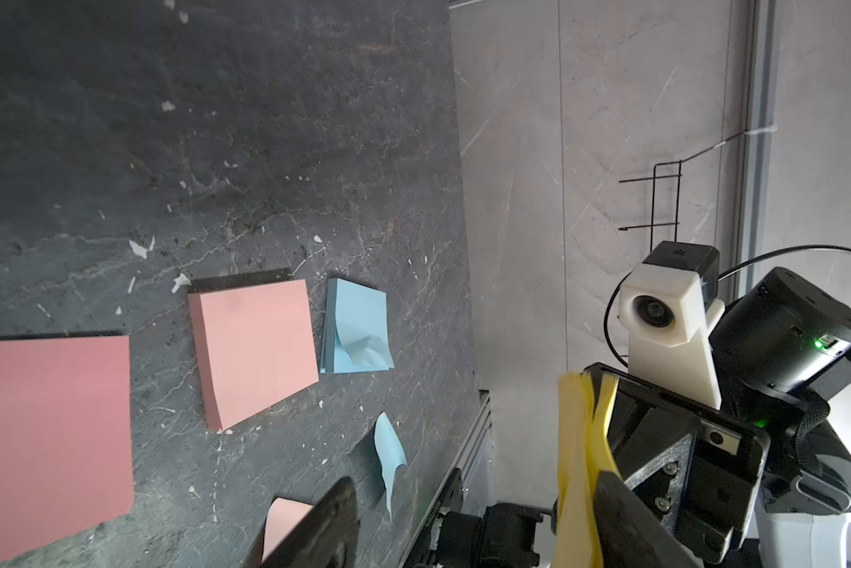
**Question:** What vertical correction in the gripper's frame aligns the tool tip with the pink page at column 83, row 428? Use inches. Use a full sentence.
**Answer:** The up/down move of the end effector in its own frame that lines it up with the pink page at column 83, row 428 is 1 in down.

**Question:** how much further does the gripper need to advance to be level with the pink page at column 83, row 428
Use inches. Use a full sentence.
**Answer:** The pink page at column 83, row 428 lies ahead of the gripper tips, along the gripper axis, by 2 in.

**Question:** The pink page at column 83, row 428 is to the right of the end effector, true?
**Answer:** Nope

